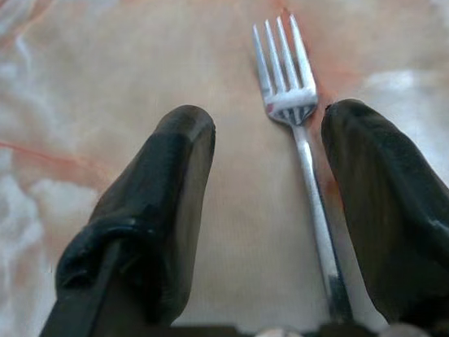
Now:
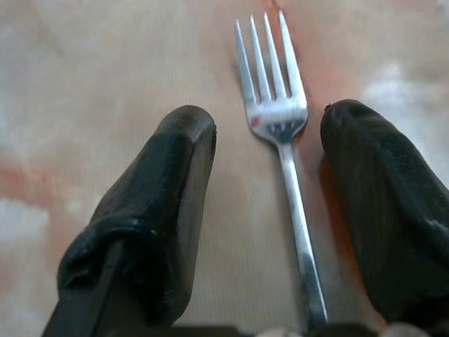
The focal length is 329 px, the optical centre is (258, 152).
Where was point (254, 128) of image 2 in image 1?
[270, 113]
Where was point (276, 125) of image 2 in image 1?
[289, 111]
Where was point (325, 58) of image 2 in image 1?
[332, 53]
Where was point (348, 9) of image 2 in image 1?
[351, 11]
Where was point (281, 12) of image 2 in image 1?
[291, 16]
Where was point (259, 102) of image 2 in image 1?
[274, 91]
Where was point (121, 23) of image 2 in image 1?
[151, 33]
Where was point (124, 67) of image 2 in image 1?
[155, 69]
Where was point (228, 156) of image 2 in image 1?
[249, 138]
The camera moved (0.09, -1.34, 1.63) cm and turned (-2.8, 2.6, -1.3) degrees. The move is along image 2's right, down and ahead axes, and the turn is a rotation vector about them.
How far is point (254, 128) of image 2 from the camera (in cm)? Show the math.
In image 1: (270, 113)
Lens distortion: small
Corrected for the turn = (270, 113) rotated by (2.8, -2.6, 1.3) degrees = (256, 97)
Parallax in y = 97 - 128 = -31 px
Pixels from centre = 97 - 152 = -55 px
Depth = (focal length * move down - pixels from centre * move ahead) / parallax = (329 * (-1.34) - (-55) * 1.63) / (-31) = (-440.86 - (-89.65)) / (-31) = -351.21 / (-31) = 11.3 cm
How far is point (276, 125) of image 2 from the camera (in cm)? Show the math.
In image 1: (289, 111)
Lens distortion: small
Corrected for the turn = (289, 111) rotated by (2.8, -2.6, 1.3) degrees = (275, 95)
Parallax in y = 95 - 125 = -30 px
Pixels from centre = 95 - 152 = -57 px
Depth = (focal length * move down - pixels from centre * move ahead) / parallax = (329 * (-1.34) - (-57) * 1.63) / (-30) = (-440.86 - (-92.91)) / (-30) = -347.95 / (-30) = 11.6 cm
